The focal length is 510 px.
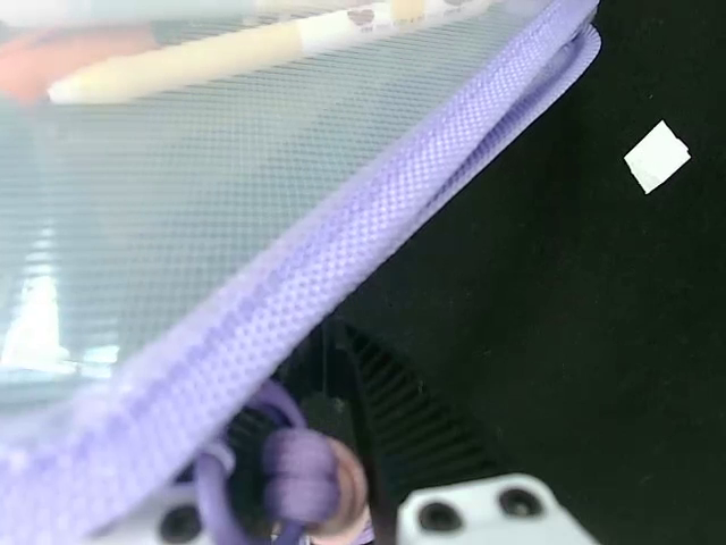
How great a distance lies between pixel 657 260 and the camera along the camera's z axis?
0.24m

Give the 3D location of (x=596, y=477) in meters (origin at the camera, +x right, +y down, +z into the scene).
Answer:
(0.127, 0.111, 0.274)

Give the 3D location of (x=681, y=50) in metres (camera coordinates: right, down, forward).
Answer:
(0.140, -0.093, 0.221)

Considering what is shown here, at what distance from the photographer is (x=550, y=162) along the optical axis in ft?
0.77

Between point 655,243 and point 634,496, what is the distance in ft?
0.46

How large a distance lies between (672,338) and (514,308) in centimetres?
8.0

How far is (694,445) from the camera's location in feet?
0.88

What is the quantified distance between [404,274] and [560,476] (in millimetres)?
140

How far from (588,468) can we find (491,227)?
141 millimetres

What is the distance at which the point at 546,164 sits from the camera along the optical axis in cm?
23.4

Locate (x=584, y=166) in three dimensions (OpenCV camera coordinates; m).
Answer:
(0.103, -0.046, 0.234)

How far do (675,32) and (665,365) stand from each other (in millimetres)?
155

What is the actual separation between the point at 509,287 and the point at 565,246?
0.03m

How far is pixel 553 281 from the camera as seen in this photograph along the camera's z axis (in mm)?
247

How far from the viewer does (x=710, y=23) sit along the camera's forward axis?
0.22m

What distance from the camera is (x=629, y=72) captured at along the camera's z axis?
22.4cm

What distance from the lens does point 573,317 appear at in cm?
25.2

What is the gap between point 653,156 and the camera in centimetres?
23.2
